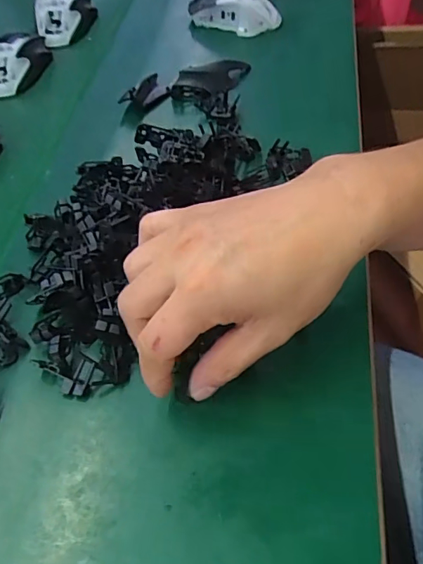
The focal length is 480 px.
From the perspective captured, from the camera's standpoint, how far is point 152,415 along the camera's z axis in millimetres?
312

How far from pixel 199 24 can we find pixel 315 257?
0.47 meters

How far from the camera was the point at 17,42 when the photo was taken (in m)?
0.54

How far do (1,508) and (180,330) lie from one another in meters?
0.16

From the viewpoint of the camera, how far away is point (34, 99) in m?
0.56

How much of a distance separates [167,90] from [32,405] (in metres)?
0.37

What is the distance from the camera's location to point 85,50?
1.982 feet

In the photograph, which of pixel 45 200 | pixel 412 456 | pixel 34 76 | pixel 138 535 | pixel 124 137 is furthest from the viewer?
pixel 34 76

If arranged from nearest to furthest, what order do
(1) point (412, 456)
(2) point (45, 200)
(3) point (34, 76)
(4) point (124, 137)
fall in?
(1) point (412, 456) → (2) point (45, 200) → (4) point (124, 137) → (3) point (34, 76)

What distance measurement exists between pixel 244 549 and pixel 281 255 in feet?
0.55

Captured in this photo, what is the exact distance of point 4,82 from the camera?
0.55 meters

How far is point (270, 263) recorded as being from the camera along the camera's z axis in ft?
0.81

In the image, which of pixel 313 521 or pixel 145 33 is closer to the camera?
pixel 313 521

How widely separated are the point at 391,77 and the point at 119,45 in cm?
52.7

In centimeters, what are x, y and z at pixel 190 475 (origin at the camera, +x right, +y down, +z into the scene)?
(-1.3, 12.0, 29.1)

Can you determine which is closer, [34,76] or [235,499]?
[235,499]

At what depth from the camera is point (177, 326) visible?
0.25 m

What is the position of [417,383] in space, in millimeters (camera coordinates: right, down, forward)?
(170, 84, 398)

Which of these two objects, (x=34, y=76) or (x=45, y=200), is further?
(x=34, y=76)

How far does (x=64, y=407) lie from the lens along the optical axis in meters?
0.32

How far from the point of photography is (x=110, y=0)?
2.658 ft

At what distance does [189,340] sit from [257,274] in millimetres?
51

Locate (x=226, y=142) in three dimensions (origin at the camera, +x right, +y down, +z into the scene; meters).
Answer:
(0.014, -0.132, 0.463)
